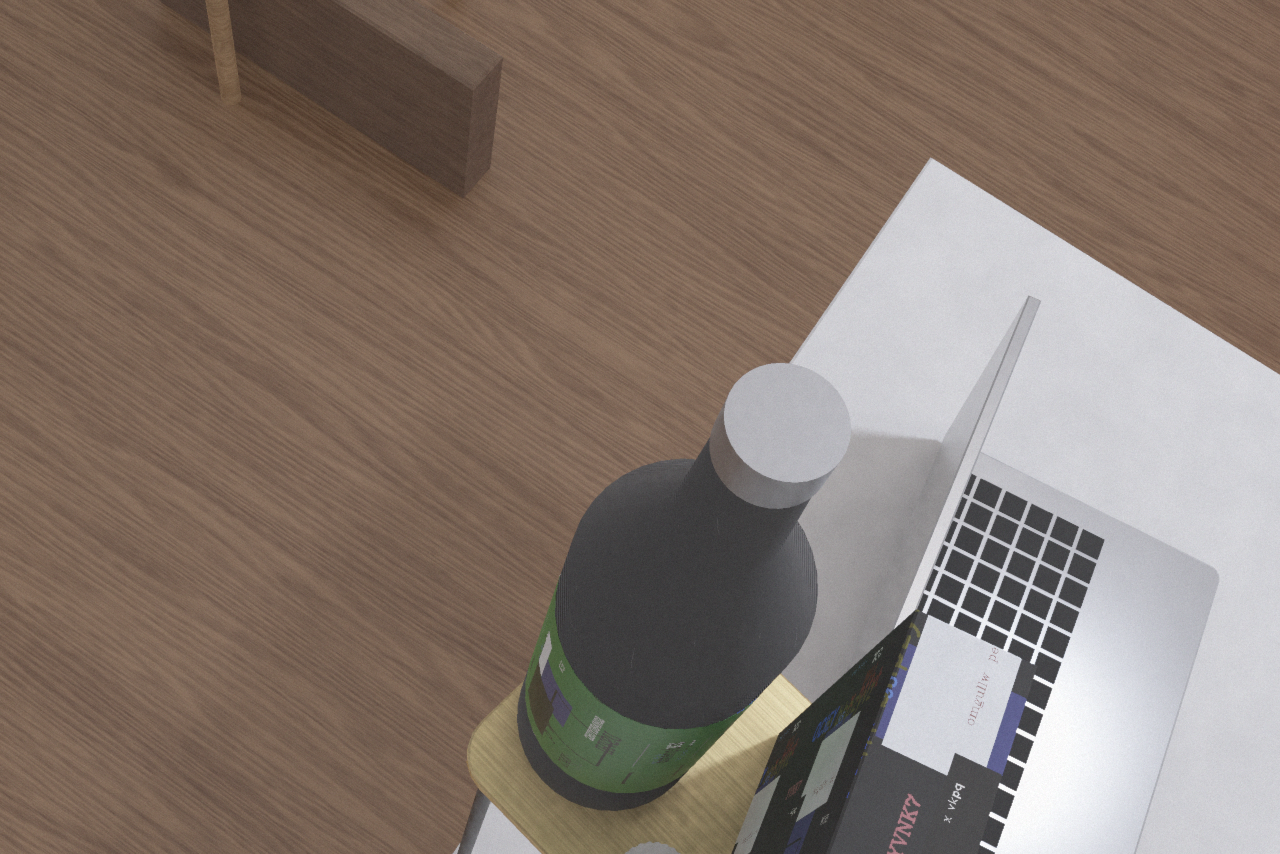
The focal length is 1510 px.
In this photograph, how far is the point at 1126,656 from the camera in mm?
985

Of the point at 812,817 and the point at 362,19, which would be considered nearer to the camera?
the point at 812,817

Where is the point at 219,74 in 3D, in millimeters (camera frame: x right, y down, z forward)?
(-582, -488, 2094)

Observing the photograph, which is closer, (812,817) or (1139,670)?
(812,817)

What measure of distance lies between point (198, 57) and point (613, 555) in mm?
1945

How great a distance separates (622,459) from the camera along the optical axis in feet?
6.653

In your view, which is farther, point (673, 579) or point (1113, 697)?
point (1113, 697)

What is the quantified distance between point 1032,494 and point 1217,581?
136 mm

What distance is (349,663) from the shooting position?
73.31 inches

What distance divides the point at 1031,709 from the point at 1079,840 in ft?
0.274

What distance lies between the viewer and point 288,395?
6.531ft

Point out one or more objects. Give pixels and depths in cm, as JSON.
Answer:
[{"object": "bottle", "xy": [682, 597], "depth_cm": 40.9}]

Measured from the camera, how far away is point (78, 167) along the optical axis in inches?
81.75

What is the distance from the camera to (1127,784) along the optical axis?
95.0 centimetres

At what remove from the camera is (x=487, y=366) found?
205.2 centimetres

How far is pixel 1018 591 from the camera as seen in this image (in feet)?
3.250

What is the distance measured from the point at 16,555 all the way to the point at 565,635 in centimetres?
157.5

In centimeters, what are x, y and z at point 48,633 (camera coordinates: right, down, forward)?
(-71.1, 24.8, 182.1)
